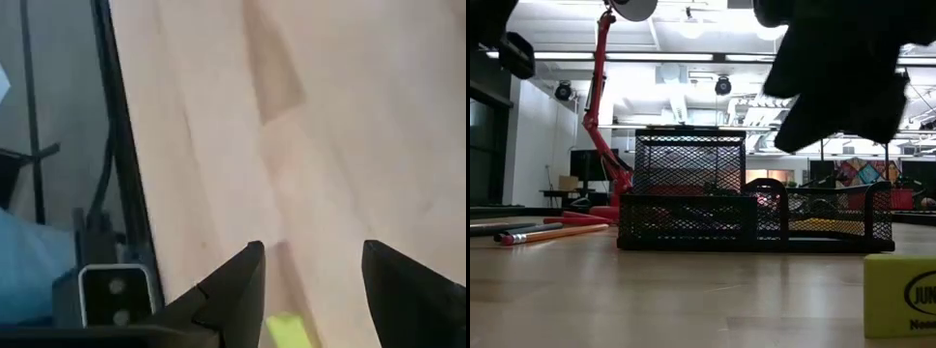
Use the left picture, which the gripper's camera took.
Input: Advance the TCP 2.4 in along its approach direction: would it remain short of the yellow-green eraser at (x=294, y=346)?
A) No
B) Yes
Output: A
